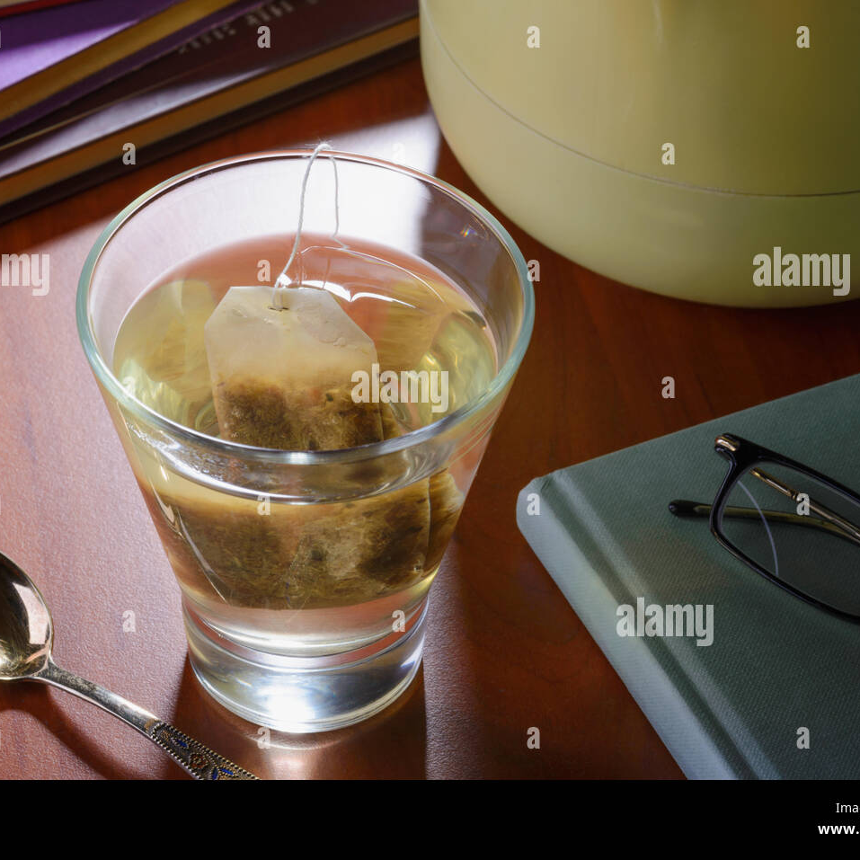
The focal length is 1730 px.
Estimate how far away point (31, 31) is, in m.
0.411
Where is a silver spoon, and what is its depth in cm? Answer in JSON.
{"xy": [7, 625], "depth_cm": 32.0}
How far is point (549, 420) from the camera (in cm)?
36.6
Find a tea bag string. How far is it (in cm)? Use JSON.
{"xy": [298, 230], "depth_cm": 31.2}
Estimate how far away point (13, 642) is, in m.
0.318
